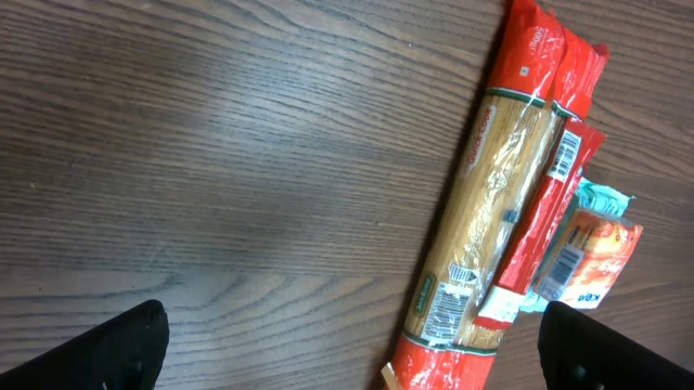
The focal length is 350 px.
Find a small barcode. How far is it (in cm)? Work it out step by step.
Pixel: (567, 151)
Edges: (557, 178), (574, 134)
Span in pixels = sqrt((574 - 557)^2 + (178 - 134)^2) = 47 px
Actual span: about 3.2 cm
Depth = focal length * actual span / span in pixels = 350 * 3.2 / 47 = 23.8 cm
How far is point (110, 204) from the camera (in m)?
0.181
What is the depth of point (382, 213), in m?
0.242
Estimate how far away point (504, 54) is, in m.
0.234
